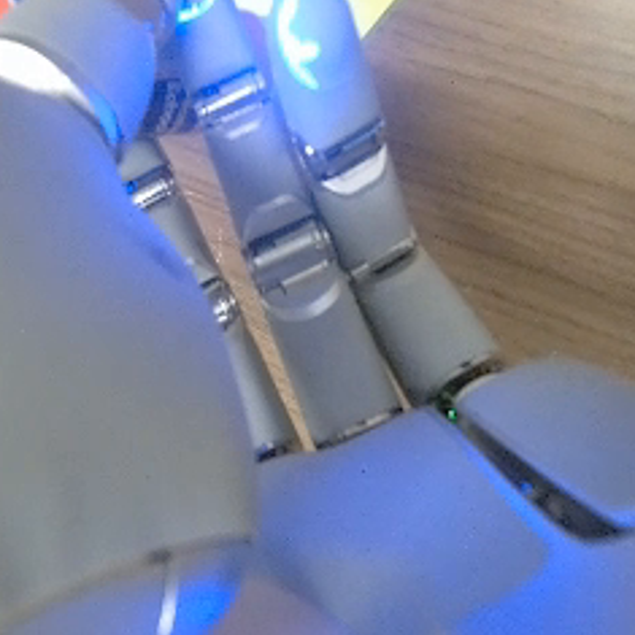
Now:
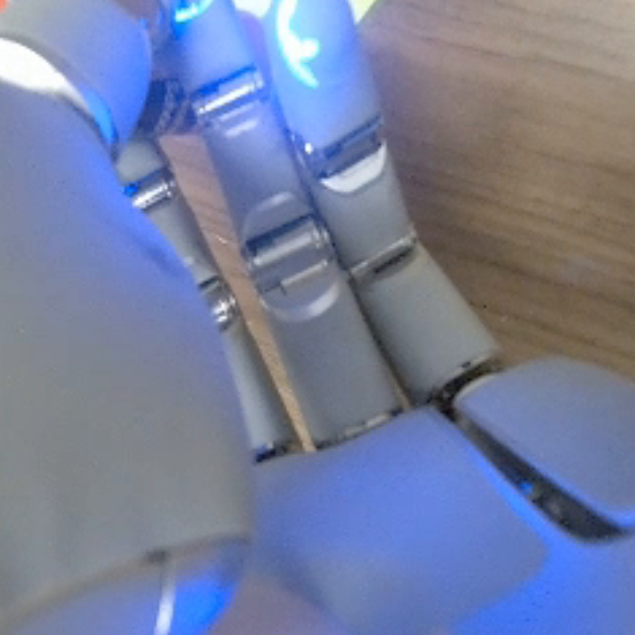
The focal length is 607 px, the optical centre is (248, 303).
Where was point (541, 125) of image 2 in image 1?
[499, 134]
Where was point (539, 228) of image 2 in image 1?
[496, 216]
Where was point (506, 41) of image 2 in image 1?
[473, 66]
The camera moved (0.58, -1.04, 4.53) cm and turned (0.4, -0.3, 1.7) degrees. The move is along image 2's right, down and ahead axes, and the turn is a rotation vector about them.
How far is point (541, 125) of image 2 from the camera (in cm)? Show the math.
Same point in image 1: (499, 134)
Lens distortion: small, but non-square pixels can throw off triangulation
Depth by eye ≈ 17.6 cm
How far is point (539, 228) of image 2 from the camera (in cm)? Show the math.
Same point in image 1: (496, 216)
Lens distortion: small, but non-square pixels can throw off triangulation
Depth by eye ≈ 18.3 cm
